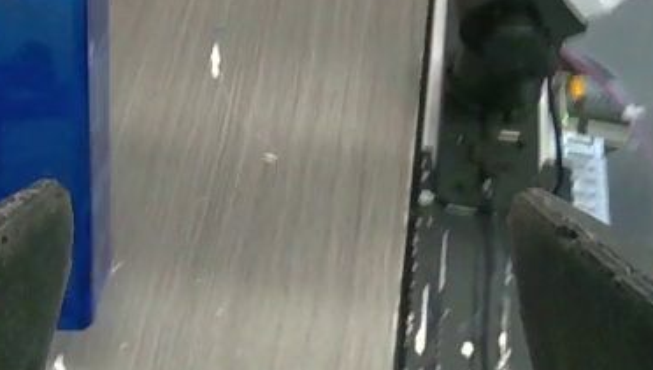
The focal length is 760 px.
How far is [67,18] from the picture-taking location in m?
0.305

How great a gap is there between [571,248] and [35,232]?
0.086 metres

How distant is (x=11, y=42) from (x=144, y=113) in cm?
21.8

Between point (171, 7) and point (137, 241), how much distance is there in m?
0.192

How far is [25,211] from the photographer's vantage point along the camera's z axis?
12.4 centimetres

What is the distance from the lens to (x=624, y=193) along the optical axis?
1.726 feet

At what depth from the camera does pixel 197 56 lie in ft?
1.803

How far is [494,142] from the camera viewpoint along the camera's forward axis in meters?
0.524

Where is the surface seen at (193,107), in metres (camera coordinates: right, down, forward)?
(-0.094, -0.055, 0.529)

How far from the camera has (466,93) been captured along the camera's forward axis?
0.525m

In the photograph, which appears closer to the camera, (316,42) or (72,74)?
(72,74)

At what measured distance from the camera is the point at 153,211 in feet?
1.611

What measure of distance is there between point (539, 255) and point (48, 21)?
0.243 meters

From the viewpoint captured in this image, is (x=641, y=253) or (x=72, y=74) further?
(x=72, y=74)

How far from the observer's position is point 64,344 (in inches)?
17.64

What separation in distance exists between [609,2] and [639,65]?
176 mm

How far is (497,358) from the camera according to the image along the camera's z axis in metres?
0.468

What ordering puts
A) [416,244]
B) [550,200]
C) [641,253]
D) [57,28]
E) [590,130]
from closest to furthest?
1. [641,253]
2. [550,200]
3. [57,28]
4. [416,244]
5. [590,130]

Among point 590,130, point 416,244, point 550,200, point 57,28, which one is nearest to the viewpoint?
point 550,200

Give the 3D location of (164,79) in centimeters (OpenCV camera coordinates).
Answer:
(-11.7, -7.6, 53.7)

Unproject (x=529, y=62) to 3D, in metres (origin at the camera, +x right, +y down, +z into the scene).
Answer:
(0.120, -0.073, 0.448)

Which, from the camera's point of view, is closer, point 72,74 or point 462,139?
point 72,74

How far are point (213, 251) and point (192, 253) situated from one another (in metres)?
0.013
